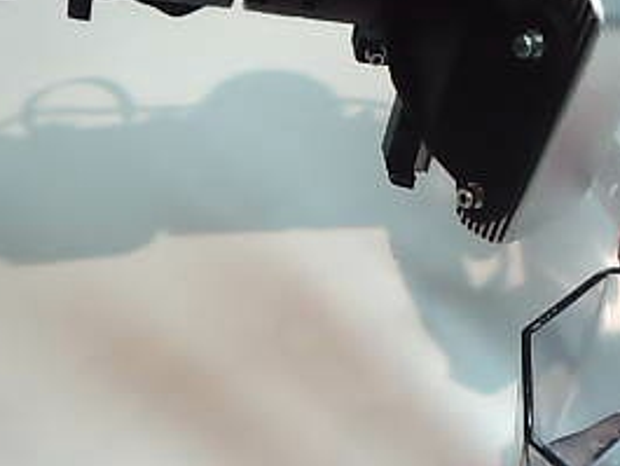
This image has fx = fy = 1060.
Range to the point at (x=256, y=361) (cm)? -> Relative to the camera, the point at (x=256, y=361) sits at a depth of 40.0 cm.
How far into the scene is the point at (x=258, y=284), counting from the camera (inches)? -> The range from the camera to the point at (x=258, y=284) is 16.7 in.
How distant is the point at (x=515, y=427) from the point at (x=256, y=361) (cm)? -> The direct distance between the point at (x=256, y=361) and the point at (x=515, y=427) works out to 9.9 cm.
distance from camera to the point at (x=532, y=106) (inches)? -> The distance from the camera to the point at (x=532, y=106) is 10.2 in.
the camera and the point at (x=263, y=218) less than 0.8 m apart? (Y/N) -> Y.
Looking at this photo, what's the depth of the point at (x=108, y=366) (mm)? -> From where the picture was taken, the point at (x=108, y=366) is about 403 mm away.
